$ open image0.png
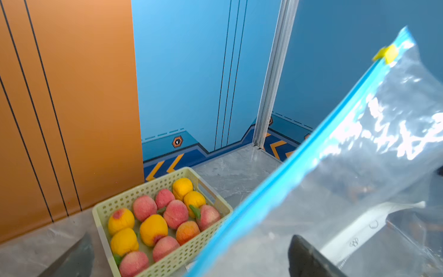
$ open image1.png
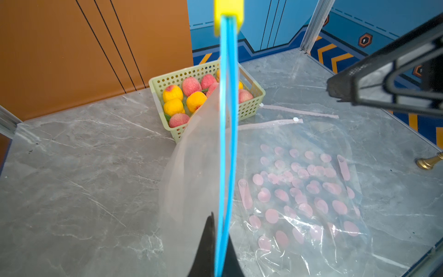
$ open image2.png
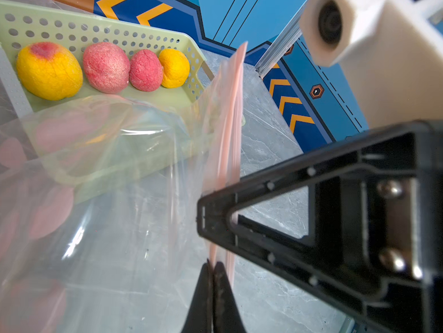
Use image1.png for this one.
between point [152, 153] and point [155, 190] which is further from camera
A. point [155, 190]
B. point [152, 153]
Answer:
B
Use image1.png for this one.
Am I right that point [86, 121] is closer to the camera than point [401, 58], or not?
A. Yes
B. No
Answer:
B
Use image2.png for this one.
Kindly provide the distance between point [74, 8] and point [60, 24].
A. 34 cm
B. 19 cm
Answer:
B
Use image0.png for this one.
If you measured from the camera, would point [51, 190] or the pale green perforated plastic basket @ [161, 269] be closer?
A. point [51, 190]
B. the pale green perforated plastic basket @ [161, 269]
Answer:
B
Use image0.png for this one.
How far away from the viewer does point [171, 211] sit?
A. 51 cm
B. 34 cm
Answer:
A
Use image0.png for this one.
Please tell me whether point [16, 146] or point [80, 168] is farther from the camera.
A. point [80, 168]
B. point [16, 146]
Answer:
A
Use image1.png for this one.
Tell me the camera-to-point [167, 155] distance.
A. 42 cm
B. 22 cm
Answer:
A
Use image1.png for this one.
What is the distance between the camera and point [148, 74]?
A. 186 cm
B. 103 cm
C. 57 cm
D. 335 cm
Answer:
C
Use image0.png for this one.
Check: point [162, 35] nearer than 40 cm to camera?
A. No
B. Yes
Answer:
A
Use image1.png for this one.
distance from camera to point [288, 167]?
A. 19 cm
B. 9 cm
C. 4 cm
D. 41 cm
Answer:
D
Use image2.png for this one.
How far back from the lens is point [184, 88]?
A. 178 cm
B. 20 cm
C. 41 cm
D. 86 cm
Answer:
C
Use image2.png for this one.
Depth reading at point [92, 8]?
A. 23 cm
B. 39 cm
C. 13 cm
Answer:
B
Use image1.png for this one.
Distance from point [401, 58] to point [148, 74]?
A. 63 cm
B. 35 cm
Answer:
A
